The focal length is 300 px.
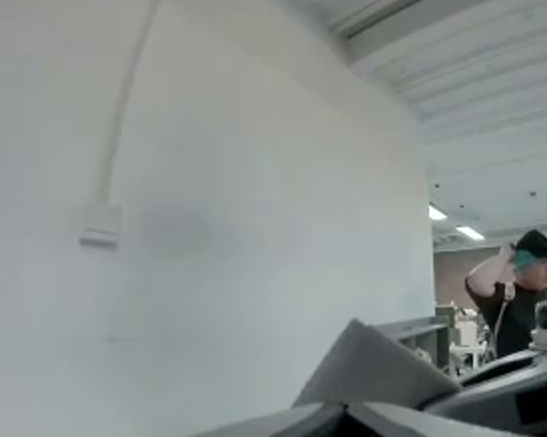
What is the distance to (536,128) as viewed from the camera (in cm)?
200.7

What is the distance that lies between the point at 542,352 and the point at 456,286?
5.285m

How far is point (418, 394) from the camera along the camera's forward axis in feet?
0.492

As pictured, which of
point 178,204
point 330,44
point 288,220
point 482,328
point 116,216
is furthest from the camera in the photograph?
point 482,328

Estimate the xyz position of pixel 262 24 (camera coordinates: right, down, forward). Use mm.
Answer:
(-73, -819, 1215)

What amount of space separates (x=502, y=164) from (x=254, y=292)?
3130mm

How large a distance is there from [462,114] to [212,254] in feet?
7.433

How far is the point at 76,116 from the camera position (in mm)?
722

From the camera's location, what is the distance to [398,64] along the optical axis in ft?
5.737

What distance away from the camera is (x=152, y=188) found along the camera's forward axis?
0.824 m

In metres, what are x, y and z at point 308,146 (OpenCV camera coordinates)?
(0.140, -0.304, 1.268)

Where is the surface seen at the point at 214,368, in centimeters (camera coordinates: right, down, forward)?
(-18.2, 42.0, 81.0)

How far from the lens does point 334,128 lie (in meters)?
1.417

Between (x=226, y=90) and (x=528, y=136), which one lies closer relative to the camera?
(x=226, y=90)

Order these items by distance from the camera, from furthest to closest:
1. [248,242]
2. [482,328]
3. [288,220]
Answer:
1. [482,328]
2. [288,220]
3. [248,242]

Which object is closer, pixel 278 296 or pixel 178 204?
pixel 178 204

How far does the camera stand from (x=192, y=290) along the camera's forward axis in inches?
32.70

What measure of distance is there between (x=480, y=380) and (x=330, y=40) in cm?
175.8

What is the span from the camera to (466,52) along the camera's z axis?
152.8cm

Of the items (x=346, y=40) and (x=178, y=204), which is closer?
(x=178, y=204)

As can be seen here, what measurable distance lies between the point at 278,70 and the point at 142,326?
3.488 ft

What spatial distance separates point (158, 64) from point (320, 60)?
85.4 cm

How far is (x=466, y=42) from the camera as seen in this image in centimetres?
145.9
